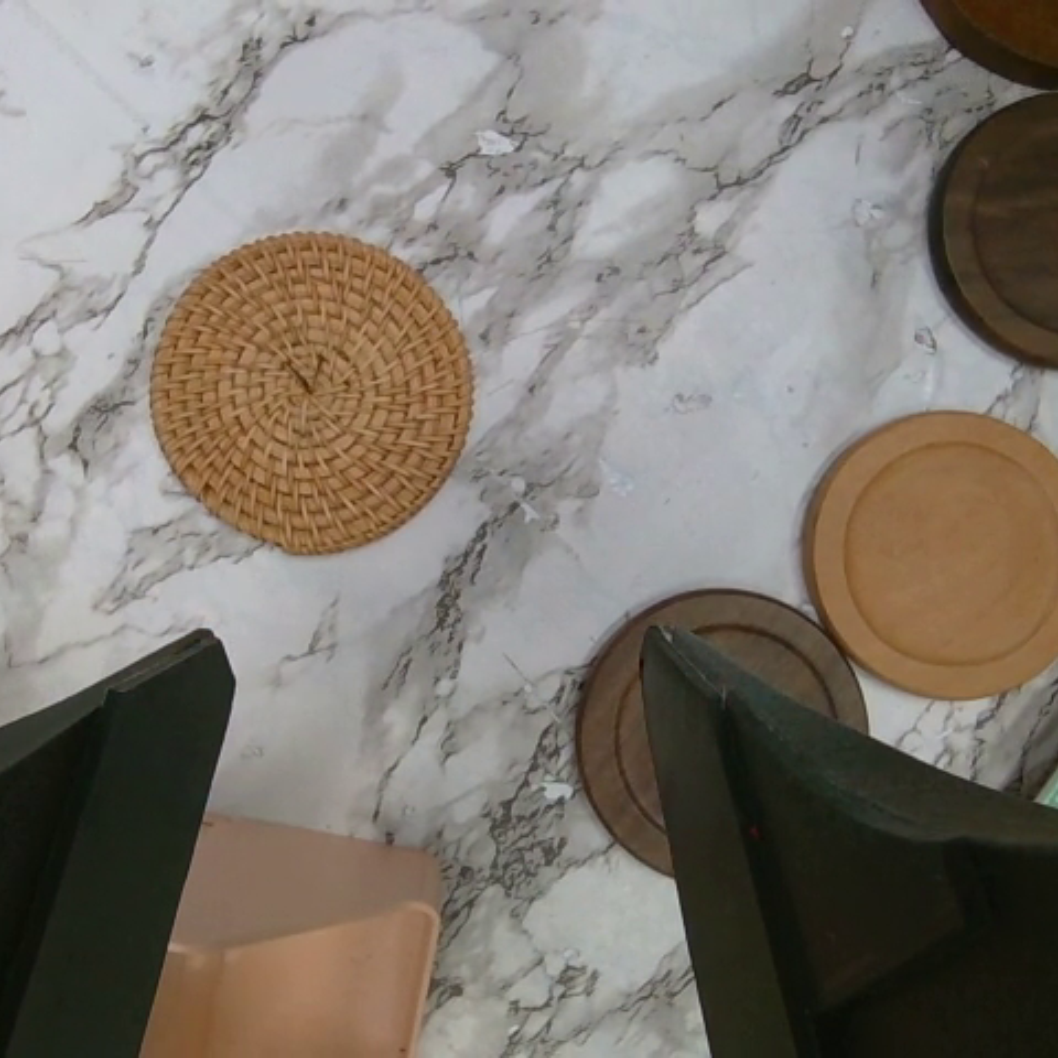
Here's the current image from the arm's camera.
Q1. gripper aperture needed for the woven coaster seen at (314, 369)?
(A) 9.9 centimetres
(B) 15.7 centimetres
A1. (A) 9.9 centimetres

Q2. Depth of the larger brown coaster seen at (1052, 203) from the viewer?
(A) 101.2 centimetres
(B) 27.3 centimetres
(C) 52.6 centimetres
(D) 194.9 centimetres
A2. (B) 27.3 centimetres

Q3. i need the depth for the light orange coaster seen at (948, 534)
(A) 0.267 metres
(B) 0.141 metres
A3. (A) 0.267 metres

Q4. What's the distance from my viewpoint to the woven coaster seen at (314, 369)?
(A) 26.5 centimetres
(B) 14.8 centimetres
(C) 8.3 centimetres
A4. (A) 26.5 centimetres

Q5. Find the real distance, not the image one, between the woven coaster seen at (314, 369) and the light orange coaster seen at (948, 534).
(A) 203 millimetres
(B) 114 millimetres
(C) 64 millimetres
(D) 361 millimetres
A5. (A) 203 millimetres

